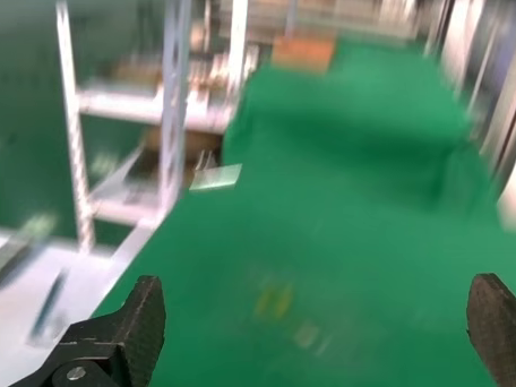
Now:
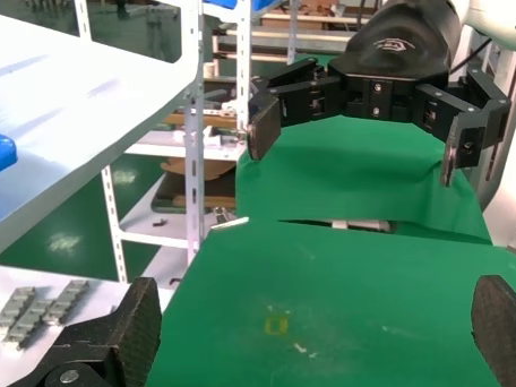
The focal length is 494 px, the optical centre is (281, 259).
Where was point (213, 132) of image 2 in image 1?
[199, 95]
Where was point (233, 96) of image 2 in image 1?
[224, 66]
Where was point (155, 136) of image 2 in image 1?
[131, 94]
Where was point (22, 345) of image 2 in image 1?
out of view
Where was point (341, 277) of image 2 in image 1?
[354, 252]
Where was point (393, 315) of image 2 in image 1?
[425, 302]
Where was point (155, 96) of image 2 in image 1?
out of view
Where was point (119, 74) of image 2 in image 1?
out of view
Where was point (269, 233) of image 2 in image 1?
[262, 199]
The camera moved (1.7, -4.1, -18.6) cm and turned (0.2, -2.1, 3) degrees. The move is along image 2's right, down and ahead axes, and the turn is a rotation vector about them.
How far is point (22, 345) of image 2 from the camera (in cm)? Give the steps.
Same point in image 1: out of view, so can't triangulate
Estimated depth ≈ 76.7 cm
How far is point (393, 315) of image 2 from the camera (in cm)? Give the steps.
Same point in image 1: (425, 302)
Lens distortion: small
Corrected for the turn = (425, 302) rotated by (-0.2, 2.1, -3) degrees = (447, 296)
Shift in x = 447 - 393 = 54 px
Pixels from centre = 447 - 281 = 166 px
Depth = (focal length × move right - pixels from centre × move ahead) / shift = (494 × 1.7 - 166 × (-18.6)) / 54 = (839.8 - (-3087.6)) / 54 = 3927.4 / 54 = 72.7 cm
